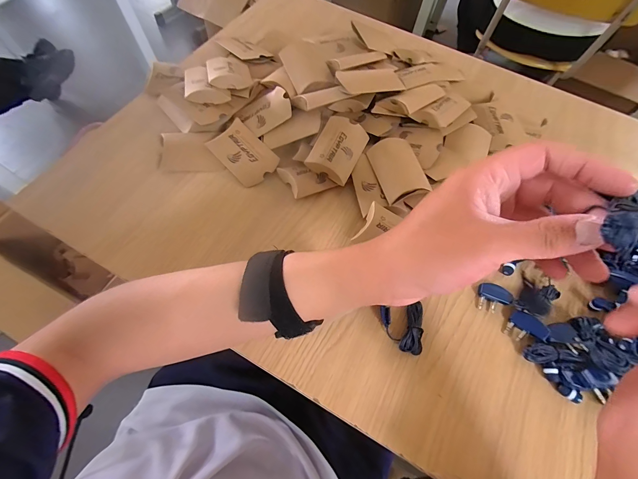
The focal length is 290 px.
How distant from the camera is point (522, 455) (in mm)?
270

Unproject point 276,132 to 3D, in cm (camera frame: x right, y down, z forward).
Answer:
(-5.7, -14.3, 39.2)

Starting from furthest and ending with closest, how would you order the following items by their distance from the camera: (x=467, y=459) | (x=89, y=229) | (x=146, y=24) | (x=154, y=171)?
(x=146, y=24), (x=154, y=171), (x=89, y=229), (x=467, y=459)

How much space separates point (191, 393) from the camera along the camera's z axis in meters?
0.436

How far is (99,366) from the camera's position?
21.8cm

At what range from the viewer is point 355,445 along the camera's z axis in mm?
389

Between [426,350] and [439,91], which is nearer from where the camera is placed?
[426,350]

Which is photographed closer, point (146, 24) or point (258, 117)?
point (258, 117)

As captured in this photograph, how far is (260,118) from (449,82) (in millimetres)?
296

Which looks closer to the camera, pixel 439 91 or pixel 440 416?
pixel 440 416

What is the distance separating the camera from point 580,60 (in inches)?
35.33

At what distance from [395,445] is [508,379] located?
133 mm

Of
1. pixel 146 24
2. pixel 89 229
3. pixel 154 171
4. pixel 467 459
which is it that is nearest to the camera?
pixel 467 459

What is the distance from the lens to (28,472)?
0.175 metres

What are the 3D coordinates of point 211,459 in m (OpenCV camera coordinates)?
(-0.131, 0.269, 0.359)

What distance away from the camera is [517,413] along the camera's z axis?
28.5 centimetres

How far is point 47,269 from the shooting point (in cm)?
89.1

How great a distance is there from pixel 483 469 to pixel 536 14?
115.1cm

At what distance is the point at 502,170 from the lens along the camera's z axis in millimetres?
169

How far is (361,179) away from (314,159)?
6.4cm

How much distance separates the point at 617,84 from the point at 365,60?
140.4cm

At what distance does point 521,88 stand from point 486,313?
1.261 ft

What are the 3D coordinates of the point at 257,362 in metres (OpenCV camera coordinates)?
(-0.060, 0.120, 0.286)
